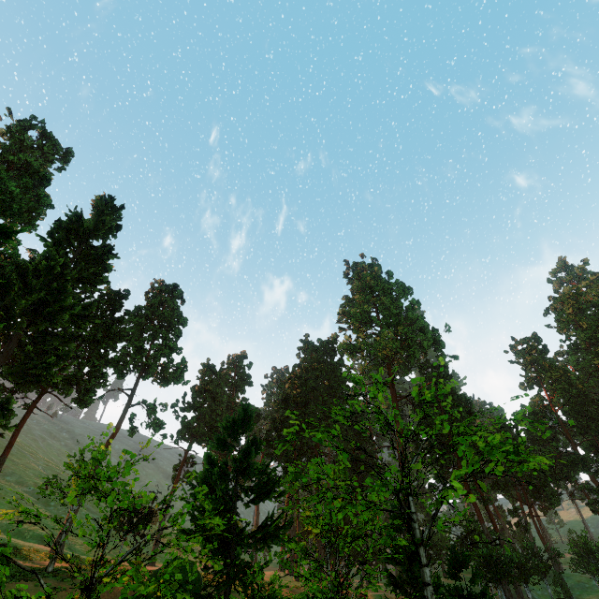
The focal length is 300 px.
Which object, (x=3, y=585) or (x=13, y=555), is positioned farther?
(x=13, y=555)

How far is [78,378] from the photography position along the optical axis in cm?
3011

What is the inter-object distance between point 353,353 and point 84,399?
36.3m

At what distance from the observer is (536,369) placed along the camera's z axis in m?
53.9

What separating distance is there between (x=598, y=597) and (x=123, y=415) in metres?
69.9

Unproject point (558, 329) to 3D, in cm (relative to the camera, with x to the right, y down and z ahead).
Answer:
(4774, 561, 5525)

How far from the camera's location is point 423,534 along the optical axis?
42.0ft

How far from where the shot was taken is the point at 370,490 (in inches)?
500

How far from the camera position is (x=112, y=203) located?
3528 centimetres

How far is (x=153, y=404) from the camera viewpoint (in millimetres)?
34906

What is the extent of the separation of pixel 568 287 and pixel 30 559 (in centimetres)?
9507

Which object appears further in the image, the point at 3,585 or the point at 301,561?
the point at 301,561

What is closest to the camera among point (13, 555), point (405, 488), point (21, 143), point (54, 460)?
point (405, 488)

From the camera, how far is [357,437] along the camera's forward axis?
52.0 metres

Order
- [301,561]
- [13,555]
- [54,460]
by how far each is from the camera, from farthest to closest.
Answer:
[54,460]
[13,555]
[301,561]

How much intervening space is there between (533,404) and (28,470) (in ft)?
276

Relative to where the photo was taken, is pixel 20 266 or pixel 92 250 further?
pixel 92 250

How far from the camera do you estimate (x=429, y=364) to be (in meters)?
52.1

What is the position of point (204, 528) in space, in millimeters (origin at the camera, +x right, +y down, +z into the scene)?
(-5566, 13407, 17547)

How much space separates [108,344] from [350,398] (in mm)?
38519

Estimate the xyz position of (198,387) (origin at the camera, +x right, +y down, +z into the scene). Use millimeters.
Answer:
(-14760, 12975, 43938)

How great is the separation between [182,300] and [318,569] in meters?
38.7

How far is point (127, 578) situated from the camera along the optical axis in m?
5.16
